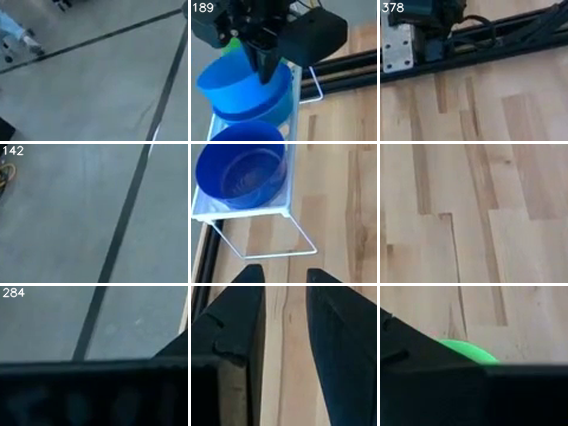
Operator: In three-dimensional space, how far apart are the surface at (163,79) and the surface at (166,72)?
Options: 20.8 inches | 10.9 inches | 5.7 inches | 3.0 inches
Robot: 3.0 inches
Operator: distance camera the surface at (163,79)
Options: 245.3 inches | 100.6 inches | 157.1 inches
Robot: 100.6 inches
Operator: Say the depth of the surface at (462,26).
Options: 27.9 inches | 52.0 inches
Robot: 27.9 inches
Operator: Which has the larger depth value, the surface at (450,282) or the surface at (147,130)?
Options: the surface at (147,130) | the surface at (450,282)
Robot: the surface at (147,130)
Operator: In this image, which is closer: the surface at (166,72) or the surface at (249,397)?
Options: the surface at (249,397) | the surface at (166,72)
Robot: the surface at (249,397)
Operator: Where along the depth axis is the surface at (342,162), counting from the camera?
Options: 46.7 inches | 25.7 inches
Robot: 25.7 inches
